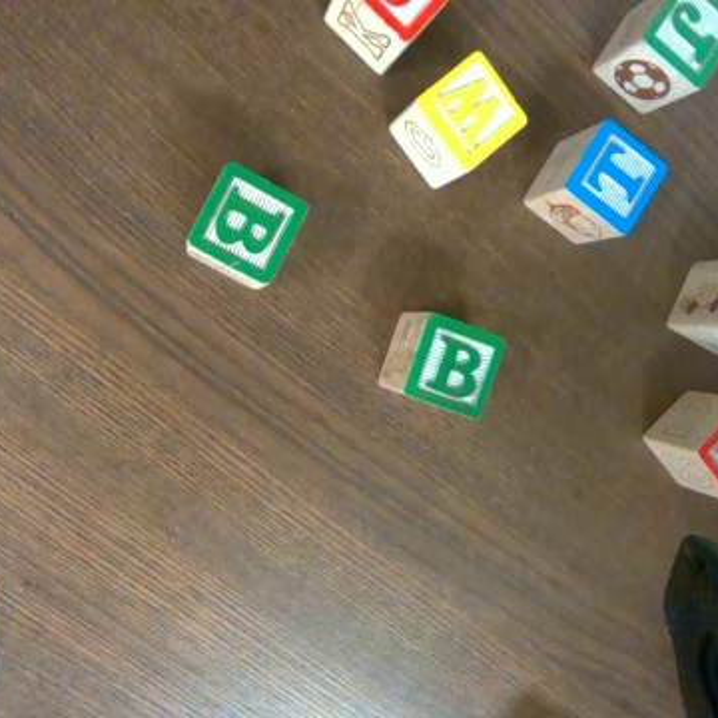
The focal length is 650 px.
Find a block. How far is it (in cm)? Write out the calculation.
Pixel: (463, 118)
Endpoints: (412, 159), (505, 86)
Size in pixels = √((505 - 412)² + (159 - 86)²) = 118 px
Physical size ≈ 3.9 cm
Depth = focal length · physical size / size in pixels = 650 · 3.9 / 118 = 21.5 cm
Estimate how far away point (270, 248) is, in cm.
20.7
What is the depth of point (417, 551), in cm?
25.4
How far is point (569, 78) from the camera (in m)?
0.255
